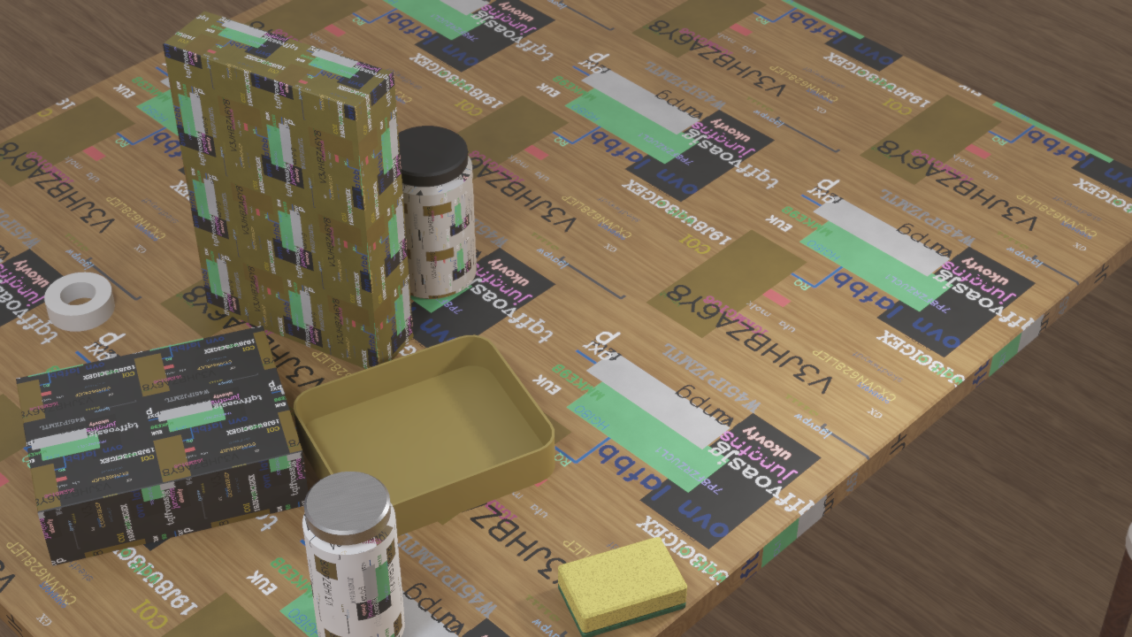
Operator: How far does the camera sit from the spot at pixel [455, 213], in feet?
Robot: 5.4 feet.
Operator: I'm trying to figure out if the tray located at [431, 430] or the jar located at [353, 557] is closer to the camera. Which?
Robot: The jar.
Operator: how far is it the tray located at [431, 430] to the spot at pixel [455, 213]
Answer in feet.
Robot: 0.7 feet.
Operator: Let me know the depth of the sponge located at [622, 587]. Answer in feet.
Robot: 4.7 feet.
